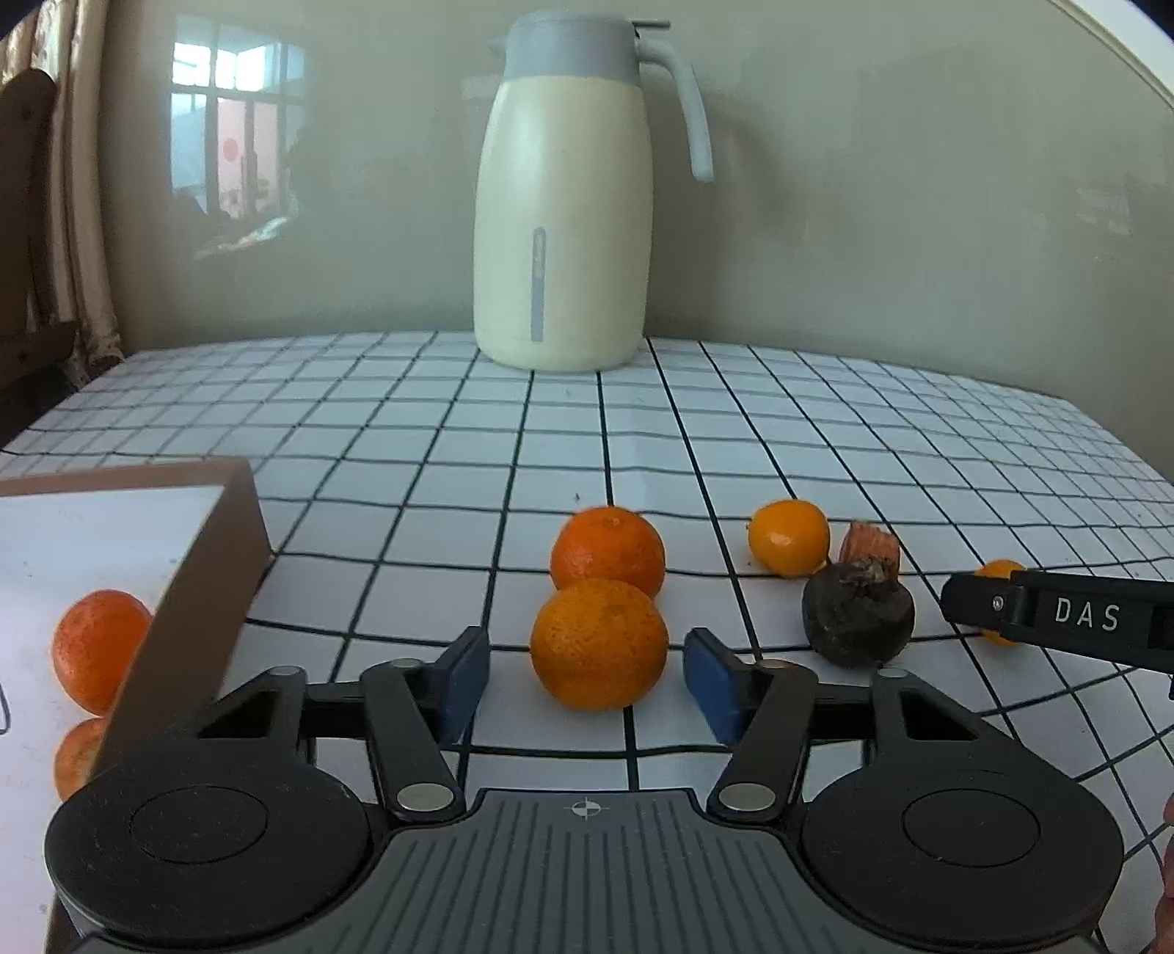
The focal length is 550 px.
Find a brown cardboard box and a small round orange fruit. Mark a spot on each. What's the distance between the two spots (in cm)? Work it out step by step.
Brown cardboard box: pixel (202, 607), depth: about 13.7 cm
Small round orange fruit: pixel (601, 637), depth: about 14.2 cm
Difference in the image plane: about 12.3 cm
Depth difference = 14.2 - 13.7 = 0.5 cm
Straight-line distance = sqrt(difference in the image plane^2 + depth difference^2) = sqrt(12.3^2 + 0.5^2) = 12.3 cm
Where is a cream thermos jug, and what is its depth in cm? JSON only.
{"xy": [564, 180], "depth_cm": 30.9}
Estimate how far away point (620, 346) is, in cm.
38.7
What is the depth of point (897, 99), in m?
0.358
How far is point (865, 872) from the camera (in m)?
0.044
